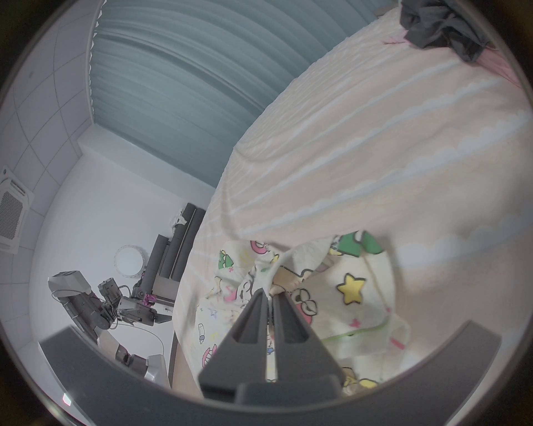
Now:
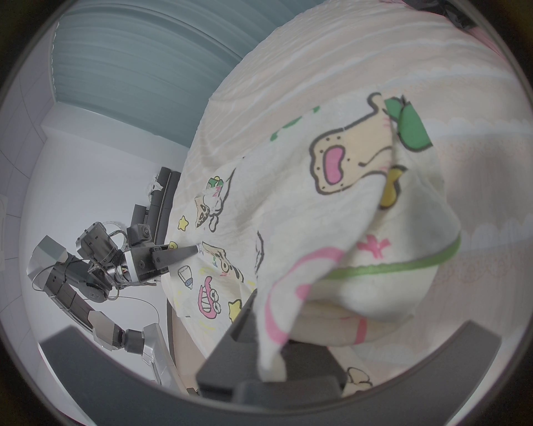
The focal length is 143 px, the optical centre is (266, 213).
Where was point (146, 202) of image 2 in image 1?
[169, 234]
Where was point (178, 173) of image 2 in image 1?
[202, 211]
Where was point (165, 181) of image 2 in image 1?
[189, 216]
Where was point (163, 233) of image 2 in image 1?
[181, 265]
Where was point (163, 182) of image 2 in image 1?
[188, 217]
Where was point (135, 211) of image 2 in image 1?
[157, 241]
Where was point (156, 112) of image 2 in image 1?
[186, 153]
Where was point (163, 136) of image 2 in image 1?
[191, 174]
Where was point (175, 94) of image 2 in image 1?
[204, 139]
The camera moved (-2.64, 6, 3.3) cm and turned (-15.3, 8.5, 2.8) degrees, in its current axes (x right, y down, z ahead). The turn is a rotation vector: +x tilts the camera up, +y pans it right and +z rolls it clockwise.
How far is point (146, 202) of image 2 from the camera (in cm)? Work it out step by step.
Match in image 1: (169, 234)
Lens distortion: too large to triangulate
Depth by eye ≈ 169.7 cm
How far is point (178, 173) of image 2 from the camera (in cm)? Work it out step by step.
Match in image 1: (202, 211)
Lens distortion: too large to triangulate
Depth by eye ≈ 195.1 cm
